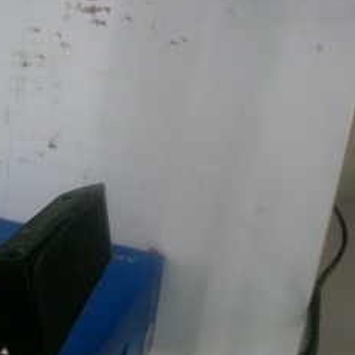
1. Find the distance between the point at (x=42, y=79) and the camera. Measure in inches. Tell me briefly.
The range from the camera to the point at (x=42, y=79) is 12.6 inches.
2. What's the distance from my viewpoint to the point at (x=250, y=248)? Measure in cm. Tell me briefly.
The point at (x=250, y=248) sits 30.0 centimetres from the camera.
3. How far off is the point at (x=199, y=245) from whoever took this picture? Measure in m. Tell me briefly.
The estimated depth of the point at (x=199, y=245) from the camera is 0.309 metres.
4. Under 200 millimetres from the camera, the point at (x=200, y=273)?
no
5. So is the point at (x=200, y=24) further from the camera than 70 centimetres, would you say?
no
